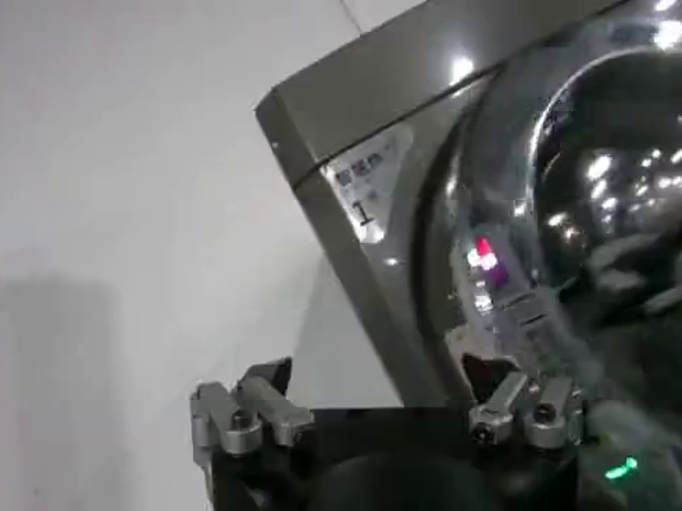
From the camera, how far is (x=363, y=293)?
0.570 m

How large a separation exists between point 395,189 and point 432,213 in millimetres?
55

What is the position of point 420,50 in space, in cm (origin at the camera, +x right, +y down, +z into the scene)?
(10.1, -26.0, 58.1)

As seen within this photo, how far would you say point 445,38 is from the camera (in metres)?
0.576

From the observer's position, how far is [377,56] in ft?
1.939

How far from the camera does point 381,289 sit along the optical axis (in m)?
0.553

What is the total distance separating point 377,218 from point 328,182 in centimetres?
7.8

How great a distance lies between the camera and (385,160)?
57.3 centimetres

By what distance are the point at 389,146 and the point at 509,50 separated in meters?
0.189

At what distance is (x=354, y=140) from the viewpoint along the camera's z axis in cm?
58.3

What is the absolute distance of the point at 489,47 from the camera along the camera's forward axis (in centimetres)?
56.3

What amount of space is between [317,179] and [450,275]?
207 millimetres

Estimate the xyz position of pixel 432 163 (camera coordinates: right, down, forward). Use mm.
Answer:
(114, -114, 564)

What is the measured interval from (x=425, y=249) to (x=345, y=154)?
0.514ft

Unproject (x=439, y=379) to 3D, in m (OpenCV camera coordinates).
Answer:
(0.118, 0.148, 0.539)

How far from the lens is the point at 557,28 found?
55.0 centimetres

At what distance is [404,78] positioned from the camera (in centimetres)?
58.0

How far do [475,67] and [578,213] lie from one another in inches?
8.92
